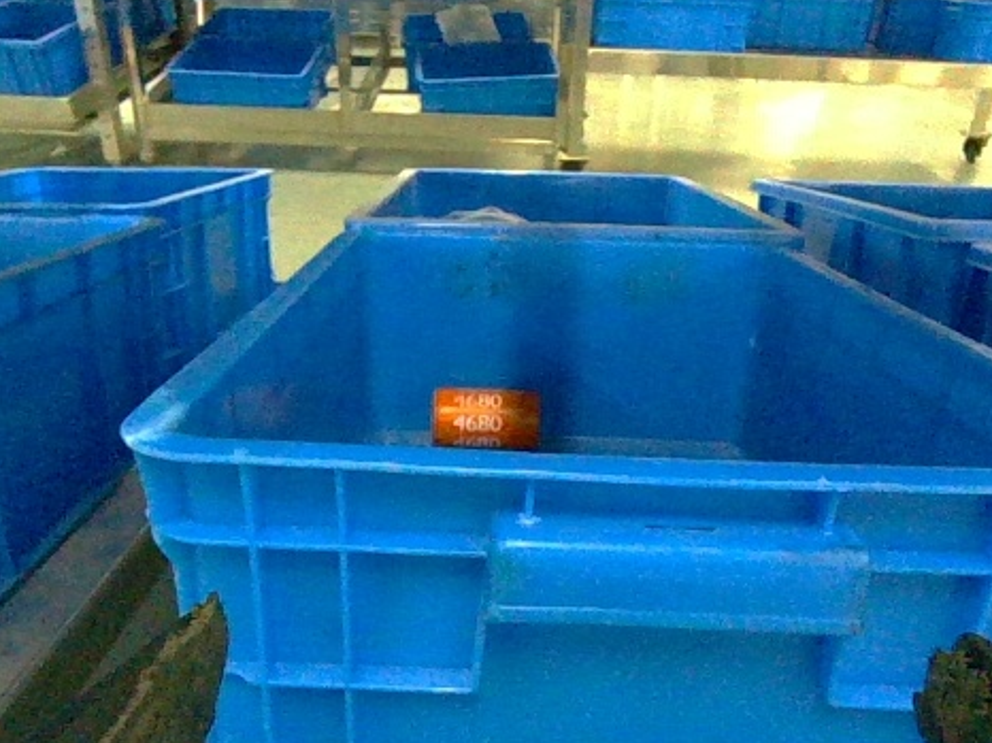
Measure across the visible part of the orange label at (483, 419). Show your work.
Physical size ≈ 7.6 cm
Edge pixels: (433, 419), (539, 419)
Size in pixels = 539 - 433 = 106 px
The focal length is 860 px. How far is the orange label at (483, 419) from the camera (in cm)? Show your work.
Distance = focal length × physical size / size in pixels = 860 × 7.6 / 106 = 61.7 cm
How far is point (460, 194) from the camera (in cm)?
104.8
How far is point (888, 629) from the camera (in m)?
0.26
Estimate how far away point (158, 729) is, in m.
0.09
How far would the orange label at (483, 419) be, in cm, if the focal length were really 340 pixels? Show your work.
Distance = focal length × physical size / size in pixels = 340 × 7.6 / 106 = 24.4 cm
